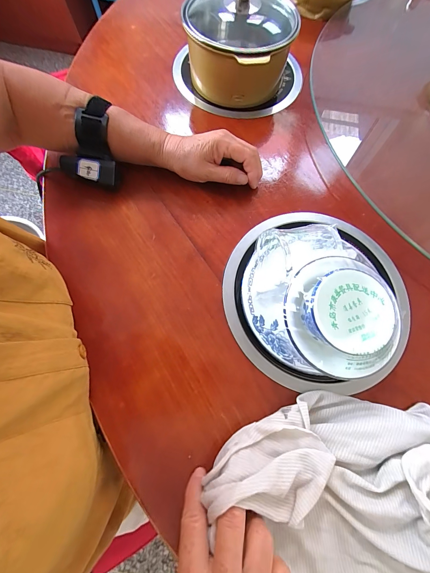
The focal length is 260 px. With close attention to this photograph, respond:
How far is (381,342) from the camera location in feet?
0.731

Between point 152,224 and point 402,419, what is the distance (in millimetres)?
338

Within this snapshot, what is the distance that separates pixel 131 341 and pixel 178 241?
12.9 centimetres

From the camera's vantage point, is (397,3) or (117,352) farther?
(397,3)

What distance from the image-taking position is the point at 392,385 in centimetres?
27.5

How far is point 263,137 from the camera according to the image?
389mm

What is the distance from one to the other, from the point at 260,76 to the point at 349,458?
17.97 inches

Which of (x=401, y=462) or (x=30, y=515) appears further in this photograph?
(x=401, y=462)

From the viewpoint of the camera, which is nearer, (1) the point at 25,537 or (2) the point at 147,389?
(1) the point at 25,537

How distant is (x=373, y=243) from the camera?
12.70 inches

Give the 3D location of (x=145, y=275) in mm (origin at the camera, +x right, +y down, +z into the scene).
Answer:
(-82, -15, 312)

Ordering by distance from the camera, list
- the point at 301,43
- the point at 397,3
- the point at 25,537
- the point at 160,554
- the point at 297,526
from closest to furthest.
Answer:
the point at 25,537
the point at 297,526
the point at 301,43
the point at 397,3
the point at 160,554

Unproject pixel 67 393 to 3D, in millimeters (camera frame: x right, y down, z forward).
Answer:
(-122, 88, 230)

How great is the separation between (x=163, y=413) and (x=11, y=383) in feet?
0.437

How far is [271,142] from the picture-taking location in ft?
1.255

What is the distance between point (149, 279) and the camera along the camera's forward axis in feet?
1.020

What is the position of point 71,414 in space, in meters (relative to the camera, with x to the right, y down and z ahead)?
(-0.120, 0.106, 0.234)

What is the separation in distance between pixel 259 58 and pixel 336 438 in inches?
17.27

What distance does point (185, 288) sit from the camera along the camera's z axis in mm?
309

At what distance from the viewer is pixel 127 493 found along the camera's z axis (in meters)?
0.357

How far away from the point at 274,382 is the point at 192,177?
262mm

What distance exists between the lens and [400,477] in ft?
0.747

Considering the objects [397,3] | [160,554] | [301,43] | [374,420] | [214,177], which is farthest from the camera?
[160,554]
